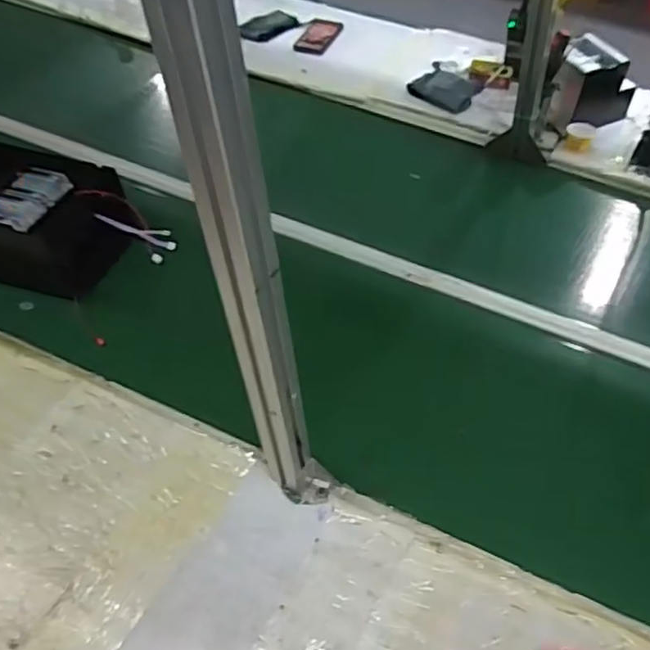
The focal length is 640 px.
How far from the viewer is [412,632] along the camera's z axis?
26.93 inches

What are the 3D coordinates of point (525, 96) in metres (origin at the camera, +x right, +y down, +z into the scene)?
(0.389, -0.430, 1.236)

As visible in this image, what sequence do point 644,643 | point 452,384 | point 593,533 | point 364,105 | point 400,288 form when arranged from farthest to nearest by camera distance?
point 364,105 → point 400,288 → point 452,384 → point 593,533 → point 644,643

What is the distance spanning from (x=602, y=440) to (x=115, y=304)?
2.612 feet

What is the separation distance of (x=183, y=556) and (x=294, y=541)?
134 mm

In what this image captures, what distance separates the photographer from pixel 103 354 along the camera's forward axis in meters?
1.052

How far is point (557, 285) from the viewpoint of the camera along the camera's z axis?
135.8 centimetres

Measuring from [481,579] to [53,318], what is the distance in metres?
0.788

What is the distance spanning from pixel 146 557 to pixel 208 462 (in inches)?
5.48

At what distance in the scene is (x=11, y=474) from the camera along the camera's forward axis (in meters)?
0.880

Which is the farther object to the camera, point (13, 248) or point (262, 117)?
point (262, 117)

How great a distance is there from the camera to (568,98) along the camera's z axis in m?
1.334

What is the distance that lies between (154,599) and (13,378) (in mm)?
426

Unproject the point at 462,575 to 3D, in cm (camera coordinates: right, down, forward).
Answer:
(16.7, 30.4, 72.2)

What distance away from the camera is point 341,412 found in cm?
100.1

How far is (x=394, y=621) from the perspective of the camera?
2.285 feet

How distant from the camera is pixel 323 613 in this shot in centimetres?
71.9

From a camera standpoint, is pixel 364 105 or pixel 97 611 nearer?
pixel 97 611

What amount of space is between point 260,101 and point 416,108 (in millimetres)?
346

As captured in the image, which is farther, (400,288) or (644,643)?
(400,288)

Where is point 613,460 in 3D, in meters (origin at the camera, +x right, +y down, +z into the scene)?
(0.388, 0.181, 0.790)

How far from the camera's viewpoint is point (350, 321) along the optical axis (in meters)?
1.073

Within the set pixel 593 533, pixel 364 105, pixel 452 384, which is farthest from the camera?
pixel 364 105
